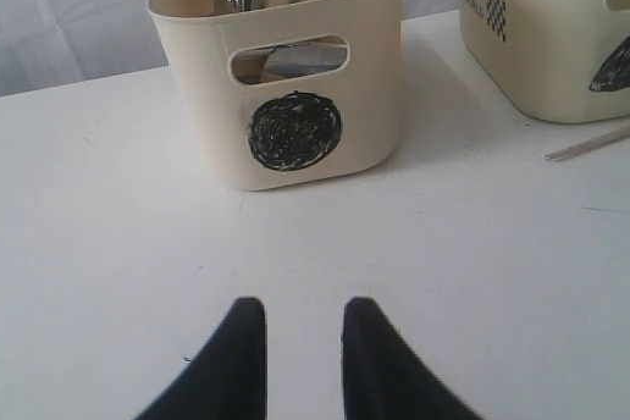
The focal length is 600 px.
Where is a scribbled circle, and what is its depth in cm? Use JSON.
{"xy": [296, 127], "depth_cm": 43.3}
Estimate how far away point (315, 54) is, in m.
0.48
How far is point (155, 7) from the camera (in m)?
0.42
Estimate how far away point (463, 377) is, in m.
0.31
